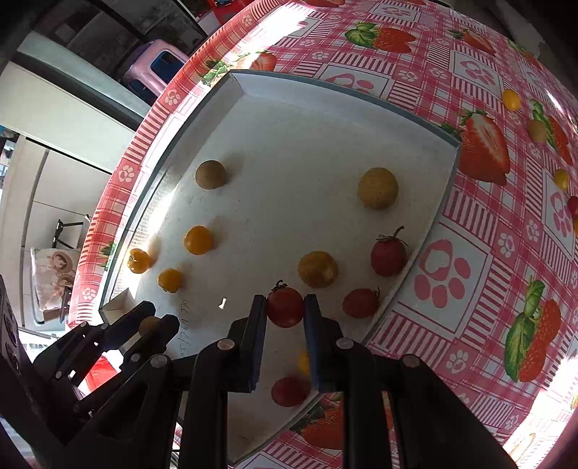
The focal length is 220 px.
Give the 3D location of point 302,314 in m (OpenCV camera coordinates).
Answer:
(0.010, 0.035, 0.112)

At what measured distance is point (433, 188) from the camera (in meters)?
0.125

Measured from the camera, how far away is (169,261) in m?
0.183

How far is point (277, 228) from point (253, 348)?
0.093 m

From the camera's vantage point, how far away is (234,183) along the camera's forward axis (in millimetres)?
173

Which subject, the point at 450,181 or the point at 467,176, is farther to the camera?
the point at 467,176

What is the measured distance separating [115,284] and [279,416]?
0.202m

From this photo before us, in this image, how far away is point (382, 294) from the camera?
124 mm

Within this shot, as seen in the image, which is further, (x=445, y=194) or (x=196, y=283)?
(x=196, y=283)

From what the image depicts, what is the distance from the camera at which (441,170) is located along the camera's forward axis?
12.2 centimetres

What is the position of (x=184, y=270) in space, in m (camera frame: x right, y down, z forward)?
(-0.084, 0.021, 0.176)

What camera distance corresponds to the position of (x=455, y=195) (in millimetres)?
120

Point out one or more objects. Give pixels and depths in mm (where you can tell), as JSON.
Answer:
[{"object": "green stalk", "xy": [279, 285]}, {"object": "red tomato", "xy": [285, 307], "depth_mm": 111}]

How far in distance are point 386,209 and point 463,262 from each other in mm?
67

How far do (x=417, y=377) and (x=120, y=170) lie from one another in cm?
26.3

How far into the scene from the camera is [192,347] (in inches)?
6.45

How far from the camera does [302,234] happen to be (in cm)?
14.9

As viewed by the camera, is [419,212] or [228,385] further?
[419,212]
